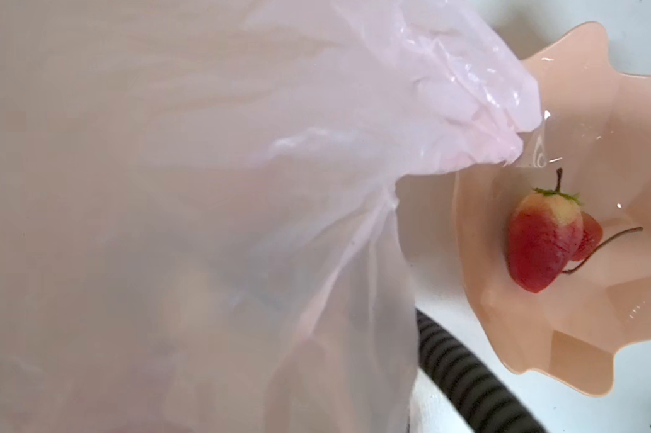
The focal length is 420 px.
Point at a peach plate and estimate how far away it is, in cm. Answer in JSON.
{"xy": [560, 332], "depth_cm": 35.2}
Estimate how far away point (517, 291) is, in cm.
35.4
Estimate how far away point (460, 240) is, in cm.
32.7
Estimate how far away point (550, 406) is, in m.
0.384
